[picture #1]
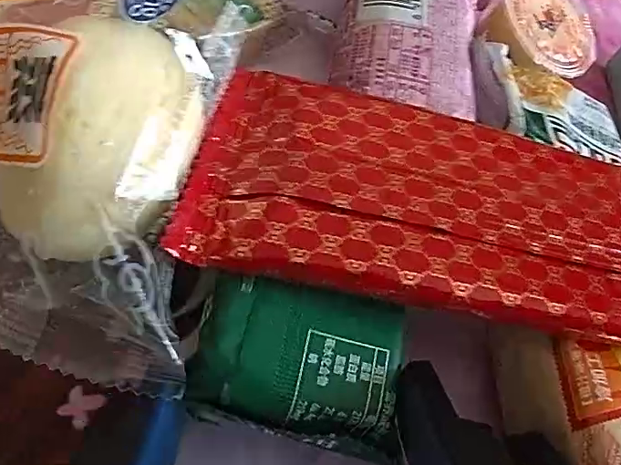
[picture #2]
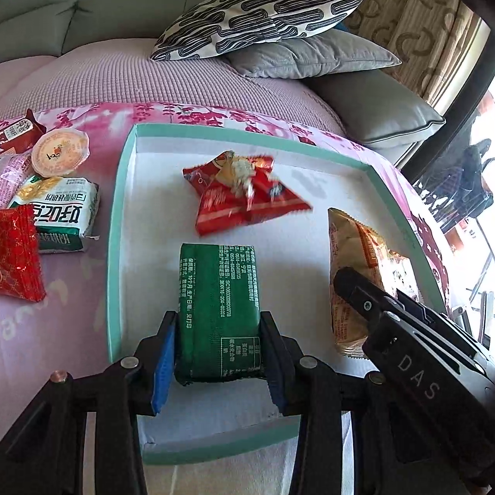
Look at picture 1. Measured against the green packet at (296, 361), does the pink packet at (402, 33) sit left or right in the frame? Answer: Right
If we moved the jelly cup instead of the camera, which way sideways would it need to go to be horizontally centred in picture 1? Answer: Left
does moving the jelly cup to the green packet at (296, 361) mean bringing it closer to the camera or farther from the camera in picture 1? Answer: Closer
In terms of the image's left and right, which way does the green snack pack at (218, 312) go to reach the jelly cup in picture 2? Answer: Left
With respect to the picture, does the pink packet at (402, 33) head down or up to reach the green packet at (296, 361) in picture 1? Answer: Down
